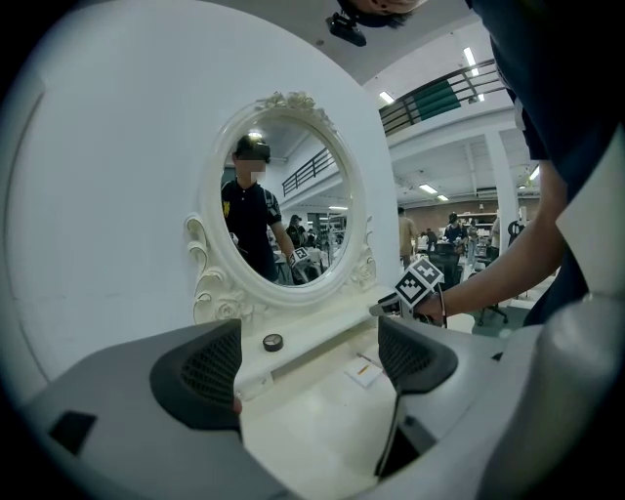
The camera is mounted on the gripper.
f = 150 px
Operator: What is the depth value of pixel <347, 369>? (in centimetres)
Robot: I'd say 32cm.
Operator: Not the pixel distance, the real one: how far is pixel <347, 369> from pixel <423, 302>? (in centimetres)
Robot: About 26cm.
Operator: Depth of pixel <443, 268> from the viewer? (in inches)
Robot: The depth is 76in.
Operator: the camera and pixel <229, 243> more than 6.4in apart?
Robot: yes
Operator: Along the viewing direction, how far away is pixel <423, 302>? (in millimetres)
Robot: 251mm or so.
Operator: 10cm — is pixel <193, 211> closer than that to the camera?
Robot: no
